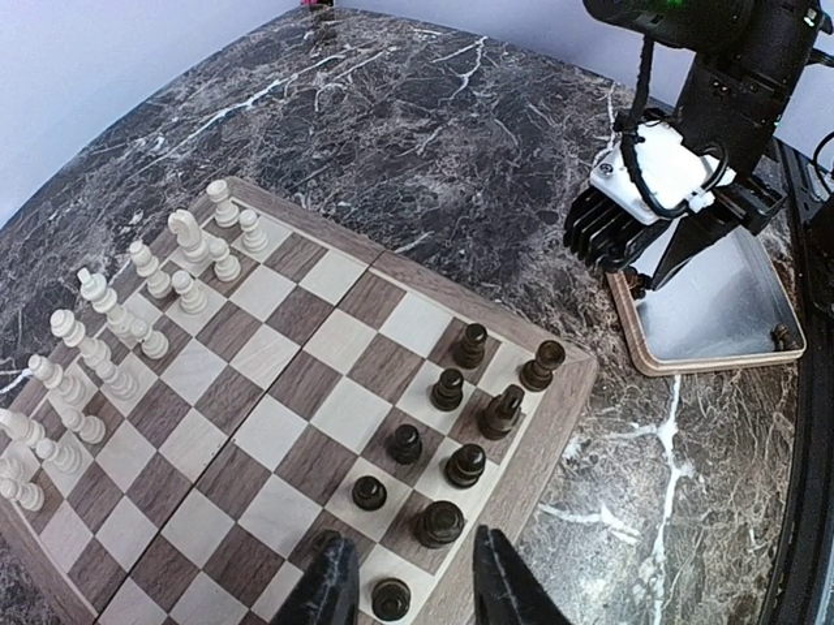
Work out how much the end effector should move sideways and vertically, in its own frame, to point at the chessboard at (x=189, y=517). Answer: 10.7 centimeters to the left, 7.7 centimeters down
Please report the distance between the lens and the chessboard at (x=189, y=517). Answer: ~18.4 centimeters
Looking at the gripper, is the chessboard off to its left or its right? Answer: Left
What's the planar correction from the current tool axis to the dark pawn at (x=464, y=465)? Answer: 2.0 centimeters to the right, 3.5 centimeters down
